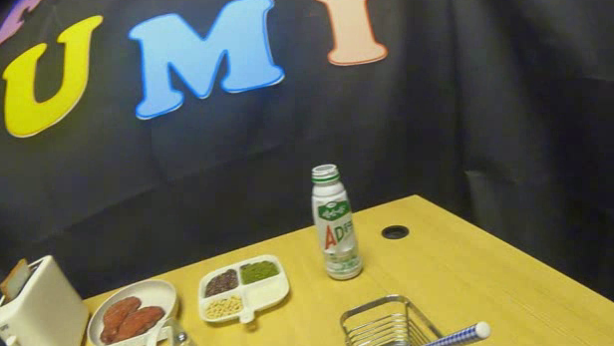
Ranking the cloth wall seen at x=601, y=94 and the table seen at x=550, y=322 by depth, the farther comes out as the cloth wall.
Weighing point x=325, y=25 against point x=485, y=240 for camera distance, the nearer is point x=485, y=240.
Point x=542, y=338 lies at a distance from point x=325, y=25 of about 89.1 cm.
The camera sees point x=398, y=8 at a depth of 82.4 cm.
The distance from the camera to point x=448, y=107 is 89.7 cm.
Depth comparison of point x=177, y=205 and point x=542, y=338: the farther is point x=177, y=205.
